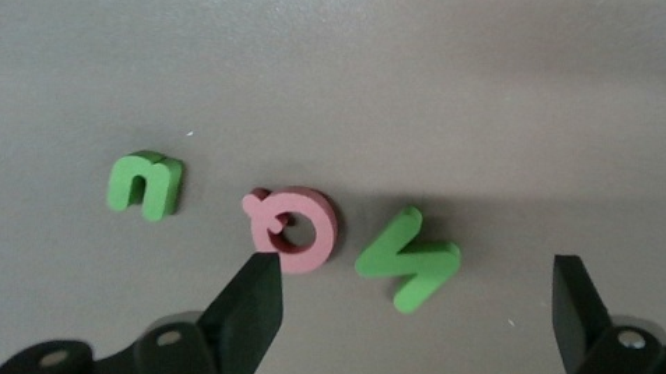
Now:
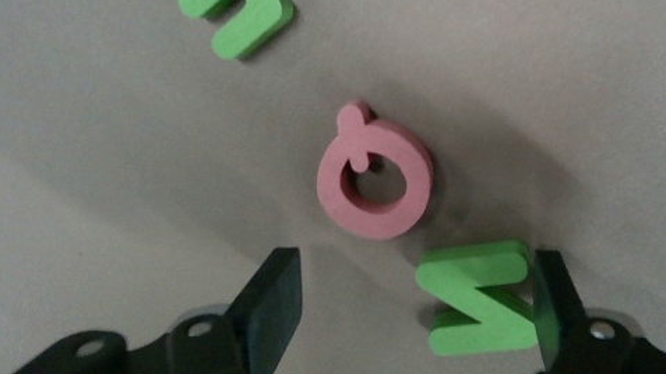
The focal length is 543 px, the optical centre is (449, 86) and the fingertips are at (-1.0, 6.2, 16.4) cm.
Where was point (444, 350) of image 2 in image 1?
[410, 307]
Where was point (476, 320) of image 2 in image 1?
[412, 274]
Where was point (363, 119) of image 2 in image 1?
[258, 198]
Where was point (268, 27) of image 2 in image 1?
[168, 184]
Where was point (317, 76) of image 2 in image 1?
[221, 191]
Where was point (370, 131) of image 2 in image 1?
[267, 202]
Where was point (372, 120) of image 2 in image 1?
[267, 195]
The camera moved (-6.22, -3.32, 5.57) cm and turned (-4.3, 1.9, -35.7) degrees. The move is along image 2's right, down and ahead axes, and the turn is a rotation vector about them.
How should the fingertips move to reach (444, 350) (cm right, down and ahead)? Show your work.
Match in image 1: (410, 307)
Lens distortion: small
Corrected for the turn = (410, 307) rotated by (4.3, -1.9, 35.7) degrees = (287, 197)
Disparity in x = 287 − 444 = -157 px
Pixels from centre = 287 − 449 = -162 px
Depth = (focal length × move right − pixels from centre × move ahead) / disparity = (543 × (-6.22) − (-162) × 5.57) / (-157) = (-3377.46 − (-902.34)) / (-157) = -2475.12 / (-157) = 15.8 cm
Right of the camera = (x − centre x) × depth / focal length = (444 − 449) × 15.8 / 543 = -0.1 cm
Down from the camera = (y − centre y) × depth / focal length = (350 − 86) × 15.8 / 543 = 7.7 cm
Offset = (right, down, depth) − fingertips = (-0.1, 7.7, 15.8) − (-1.0, 6.2, 16.4) = (0.9, 1.5, -0.6) cm
Between the fingers? maybe
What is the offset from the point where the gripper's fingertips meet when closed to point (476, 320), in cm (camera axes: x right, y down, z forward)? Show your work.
Match in image 1: (412, 274)
Lens distortion: small
Corrected for the turn = (412, 274) rotated by (4.3, -1.9, 35.7) degrees = (307, 172)
Disparity in x = 307 − 476 = -169 px
Pixels from centre = 307 − 449 = -142 px
Depth = (focal length × move right − pixels from centre × move ahead) / disparity = (543 × (-6.22) − (-142) × 5.57) / (-169) = (-3377.46 − (-790.94)) / (-169) = -2586.52 / (-169) = 15.3 cm
Right of the camera = (x − centre x) × depth / focal length = (476 − 449) × 15.3 / 543 = 0.8 cm
Down from the camera = (y − centre y) × depth / focal length = (320 − 86) × 15.3 / 543 = 6.6 cm
Offset = (right, down, depth) − fingertips = (0.8, 6.6, 15.3) − (-1.0, 6.2, 16.4) = (1.8, 0.4, -1.1) cm
Between the fingers? yes
